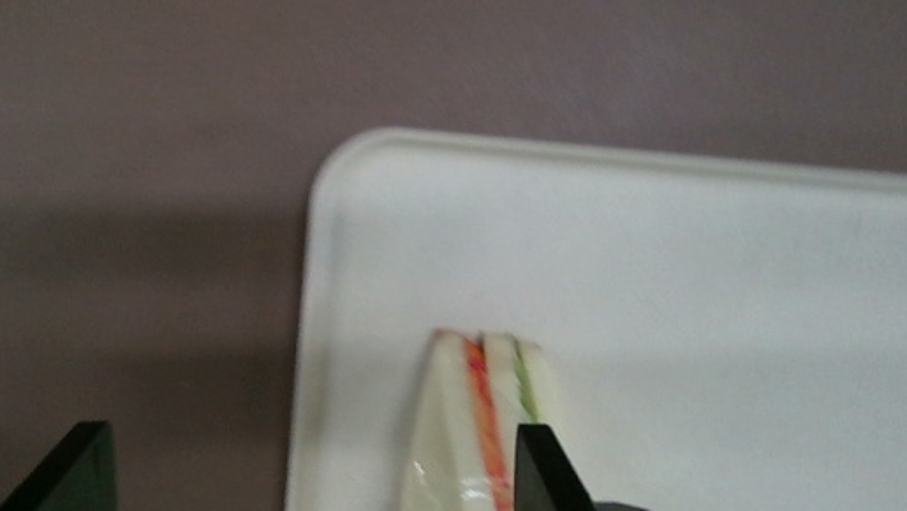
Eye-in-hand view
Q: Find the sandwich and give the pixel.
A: column 479, row 483
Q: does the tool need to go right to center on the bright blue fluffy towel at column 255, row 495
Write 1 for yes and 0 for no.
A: can't see any bright blue fluffy towel
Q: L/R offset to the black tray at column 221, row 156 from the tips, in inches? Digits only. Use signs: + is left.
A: no black tray in this image
